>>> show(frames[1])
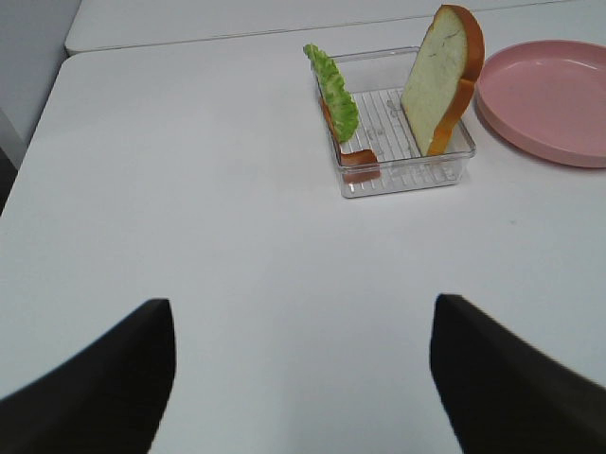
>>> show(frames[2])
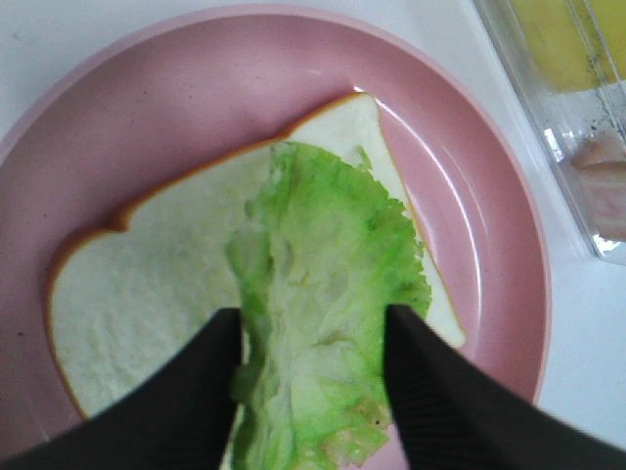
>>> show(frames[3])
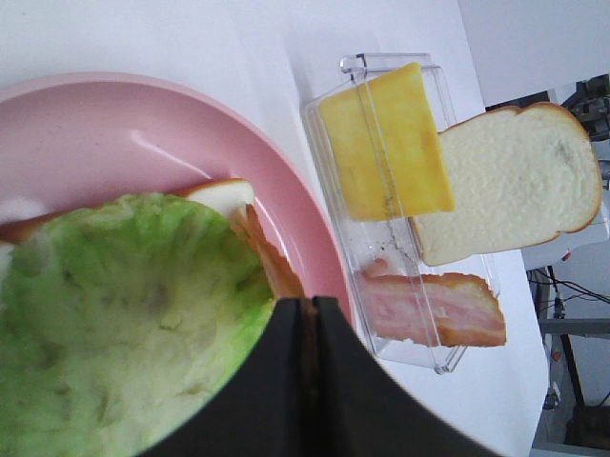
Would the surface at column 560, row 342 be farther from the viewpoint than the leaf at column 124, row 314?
yes

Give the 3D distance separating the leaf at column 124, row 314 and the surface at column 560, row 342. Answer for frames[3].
around 372.6 centimeters

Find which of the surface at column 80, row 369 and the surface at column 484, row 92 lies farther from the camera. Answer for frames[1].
the surface at column 484, row 92

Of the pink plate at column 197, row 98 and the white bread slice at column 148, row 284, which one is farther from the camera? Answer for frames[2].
the pink plate

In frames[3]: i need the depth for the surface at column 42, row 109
around 15.0 centimeters

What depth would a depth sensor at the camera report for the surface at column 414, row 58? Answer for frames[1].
around 56.4 centimeters

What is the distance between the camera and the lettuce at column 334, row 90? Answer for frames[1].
around 50.0 centimeters

